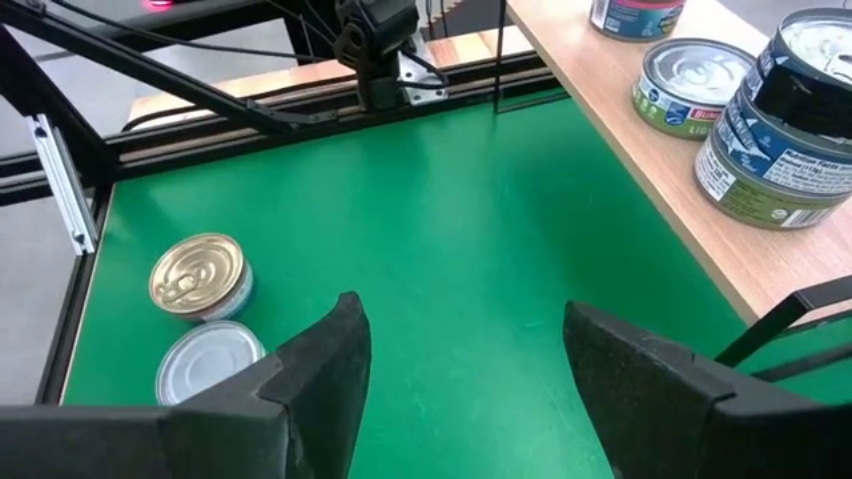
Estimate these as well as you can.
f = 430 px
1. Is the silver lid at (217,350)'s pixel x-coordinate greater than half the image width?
No.
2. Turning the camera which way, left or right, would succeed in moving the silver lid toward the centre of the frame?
Left.
